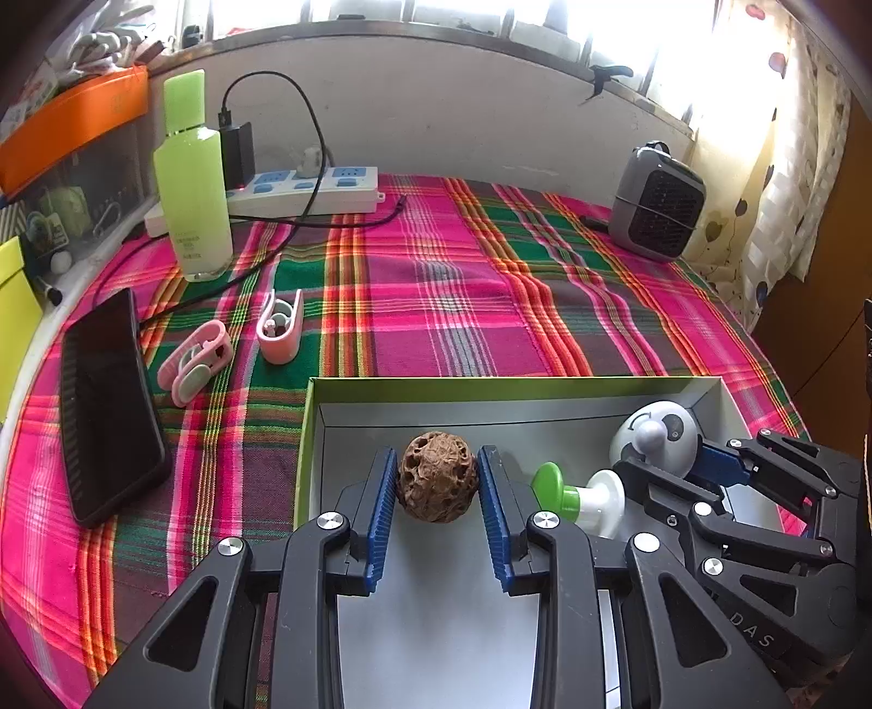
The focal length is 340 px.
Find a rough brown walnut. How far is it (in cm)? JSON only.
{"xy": [436, 478], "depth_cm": 10.6}
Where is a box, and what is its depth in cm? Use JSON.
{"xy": [491, 385], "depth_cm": 13.4}
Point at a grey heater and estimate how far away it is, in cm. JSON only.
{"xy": [657, 205], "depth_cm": 27.9}
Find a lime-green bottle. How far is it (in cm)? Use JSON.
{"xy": [191, 180], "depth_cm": 14.4}
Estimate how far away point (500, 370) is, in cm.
18.2
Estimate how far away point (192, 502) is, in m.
0.110
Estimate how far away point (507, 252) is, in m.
0.271
